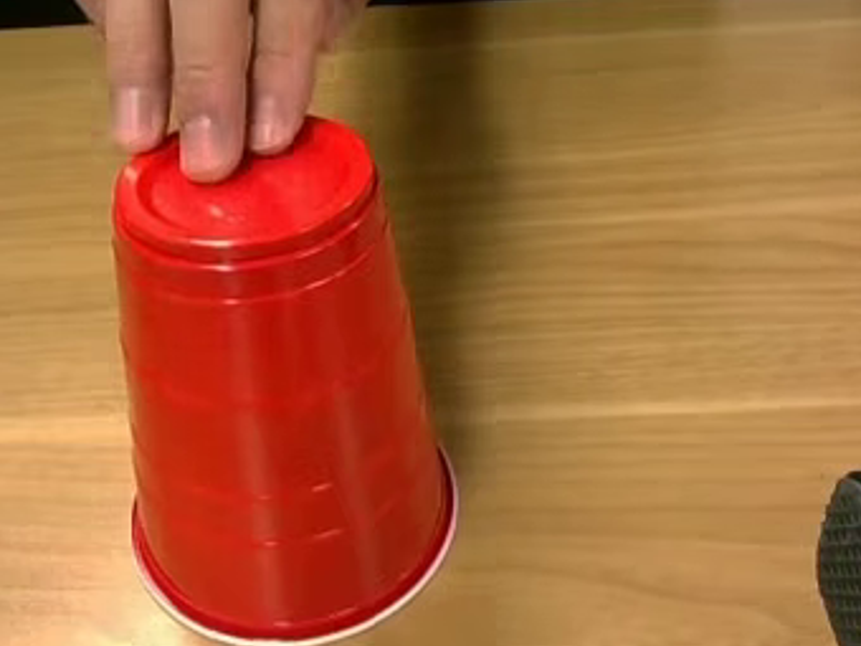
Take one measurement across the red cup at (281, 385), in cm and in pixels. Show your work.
Real span: about 7.1 cm
Endpoints: (129, 408), (417, 366)
Span in the image = sqrt((417 - 129)^2 + (408 - 366)^2) = 291 px
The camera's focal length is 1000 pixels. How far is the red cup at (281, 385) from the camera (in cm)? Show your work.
Distance = focal length * real span / span in the image = 1000 * 7.1 / 291 = 24.4 cm
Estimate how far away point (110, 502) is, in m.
0.29
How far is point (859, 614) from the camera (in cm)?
7.6
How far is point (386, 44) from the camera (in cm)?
56.6
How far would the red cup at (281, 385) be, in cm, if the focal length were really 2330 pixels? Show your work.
Distance = focal length * real span / span in the image = 2330 * 7.1 / 291 = 56.8 cm
